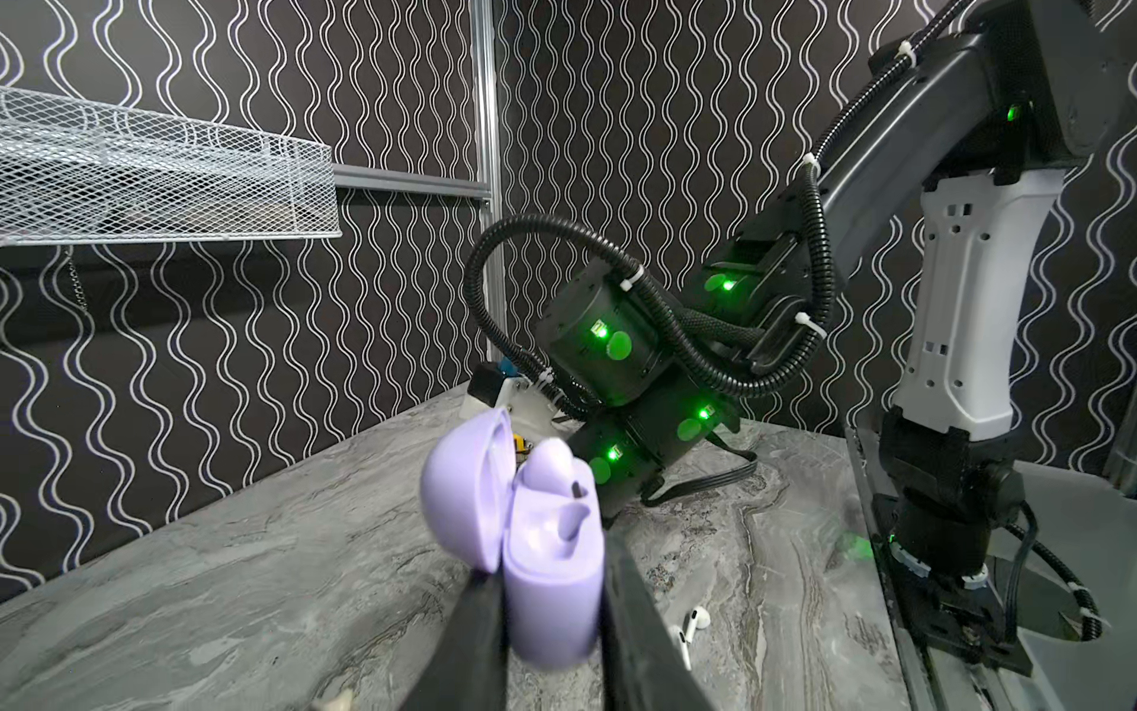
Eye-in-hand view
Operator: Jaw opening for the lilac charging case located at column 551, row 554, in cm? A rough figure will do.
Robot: The real-world width of the lilac charging case located at column 551, row 554 is close to 3 centimetres.
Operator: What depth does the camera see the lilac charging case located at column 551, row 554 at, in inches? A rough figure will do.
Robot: Seen from the camera, the lilac charging case located at column 551, row 554 lies at a depth of 3 inches.
